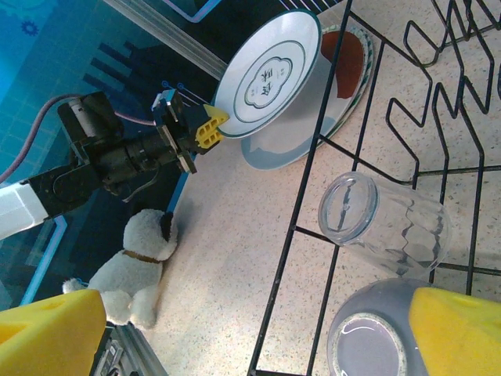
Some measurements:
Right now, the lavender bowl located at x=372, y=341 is 13cm from the gripper tips.
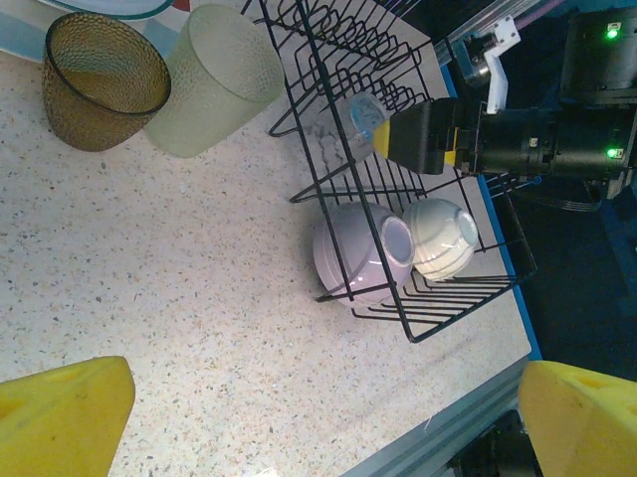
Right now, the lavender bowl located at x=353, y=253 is 27cm from the gripper tips.
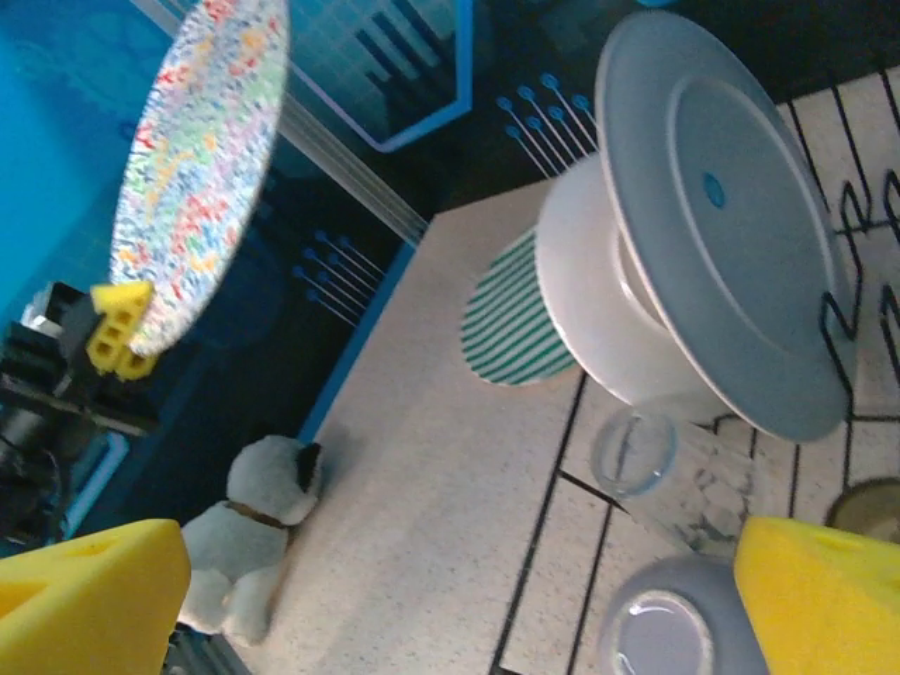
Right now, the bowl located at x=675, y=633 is 22cm from the gripper tips.
